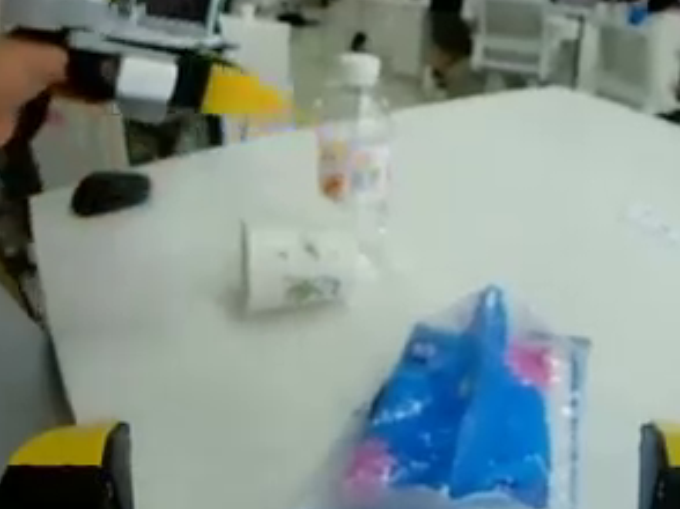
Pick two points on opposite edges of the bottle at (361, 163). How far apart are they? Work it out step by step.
Actual span ≈ 5.8 cm
Edges: (318, 163), (389, 163)
Span in the image = 389 - 318 = 71 px
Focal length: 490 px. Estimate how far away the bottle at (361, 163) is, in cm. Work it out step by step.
Distance from the camera = focal length * actual span / span in the image = 490 * 5.8 / 71 = 40.0 cm
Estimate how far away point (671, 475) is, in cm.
7.6
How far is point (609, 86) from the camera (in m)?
2.51
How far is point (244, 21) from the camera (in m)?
2.03
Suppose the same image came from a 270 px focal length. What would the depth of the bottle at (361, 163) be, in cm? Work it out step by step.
Distance from the camera = focal length * actual span / span in the image = 270 * 5.8 / 71 = 22.1 cm
